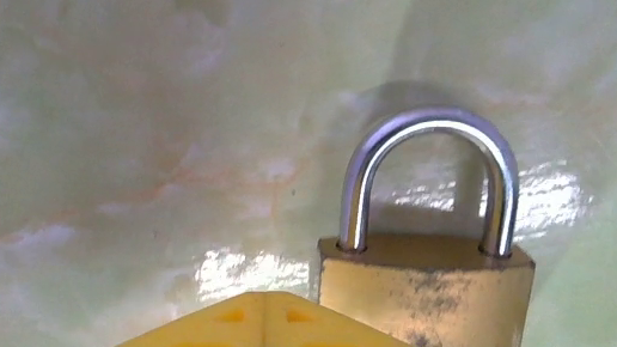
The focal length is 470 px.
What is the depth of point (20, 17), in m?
0.11
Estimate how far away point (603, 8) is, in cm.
10.2
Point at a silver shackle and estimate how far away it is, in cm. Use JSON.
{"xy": [457, 122], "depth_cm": 10.1}
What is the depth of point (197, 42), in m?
0.11
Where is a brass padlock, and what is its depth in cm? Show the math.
Position in the image: (452, 296)
Endpoints: (340, 233), (533, 272)
Apparent size = √((533 − 340)² + (272 − 233)²) = 197 px
Real size ≈ 4.2 cm
Distance from the camera = focal length × real size ÷ apparent size = 470 × 4.2 ÷ 197 = 10.0 cm
